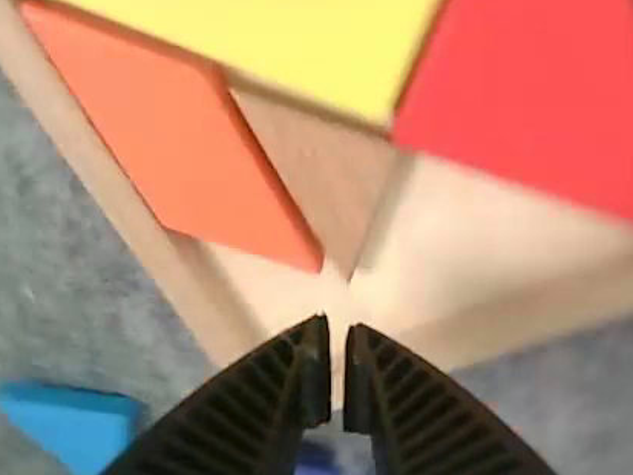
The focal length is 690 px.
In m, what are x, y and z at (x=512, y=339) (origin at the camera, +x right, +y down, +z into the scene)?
(0.045, 0.024, 0.159)

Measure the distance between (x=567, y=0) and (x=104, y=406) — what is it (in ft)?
0.472

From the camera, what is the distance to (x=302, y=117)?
137 mm

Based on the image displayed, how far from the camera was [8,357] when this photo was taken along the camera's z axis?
18.4 cm

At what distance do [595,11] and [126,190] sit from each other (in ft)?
0.324

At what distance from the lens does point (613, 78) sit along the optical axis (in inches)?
5.03

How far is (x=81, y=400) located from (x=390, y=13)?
0.124m

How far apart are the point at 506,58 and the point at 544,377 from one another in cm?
8.6

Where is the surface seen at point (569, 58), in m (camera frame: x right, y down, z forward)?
(0.047, -0.033, 0.127)

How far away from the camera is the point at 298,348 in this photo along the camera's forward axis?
4.59 inches

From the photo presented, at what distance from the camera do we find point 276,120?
13.8 cm

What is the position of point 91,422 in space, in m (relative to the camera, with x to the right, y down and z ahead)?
(-0.057, 0.047, 0.182)

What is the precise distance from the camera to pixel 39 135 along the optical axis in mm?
154

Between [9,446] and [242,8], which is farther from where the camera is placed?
[9,446]

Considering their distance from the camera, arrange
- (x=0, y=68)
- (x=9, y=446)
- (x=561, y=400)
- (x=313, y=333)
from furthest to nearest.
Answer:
(x=9, y=446) > (x=561, y=400) > (x=0, y=68) > (x=313, y=333)

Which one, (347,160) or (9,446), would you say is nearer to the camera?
(347,160)

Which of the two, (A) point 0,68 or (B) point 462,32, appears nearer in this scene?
(B) point 462,32

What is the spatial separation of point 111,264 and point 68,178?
2.3cm

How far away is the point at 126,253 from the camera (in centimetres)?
16.6

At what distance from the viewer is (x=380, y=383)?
0.109 metres

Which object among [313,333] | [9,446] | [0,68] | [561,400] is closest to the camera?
[313,333]

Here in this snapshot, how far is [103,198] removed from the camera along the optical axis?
15.0 cm

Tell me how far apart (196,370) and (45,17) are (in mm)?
91
